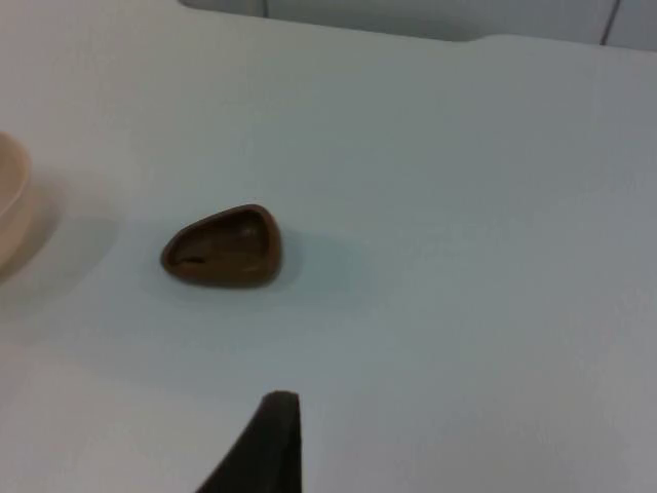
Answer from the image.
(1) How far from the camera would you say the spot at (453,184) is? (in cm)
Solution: 55.8
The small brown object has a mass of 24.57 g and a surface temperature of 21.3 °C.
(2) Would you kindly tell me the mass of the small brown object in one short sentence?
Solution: The small brown object has a mass of 24.57 g.
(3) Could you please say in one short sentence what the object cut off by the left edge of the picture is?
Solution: It is a pale, rounded object that looks like part of a bowl or cup.
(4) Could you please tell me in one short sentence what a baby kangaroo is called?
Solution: A baby kangaroo is called a joey.
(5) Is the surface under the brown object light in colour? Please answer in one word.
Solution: Yes
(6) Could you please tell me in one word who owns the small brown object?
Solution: Unknown
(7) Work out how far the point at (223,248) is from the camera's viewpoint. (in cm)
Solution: 50.6
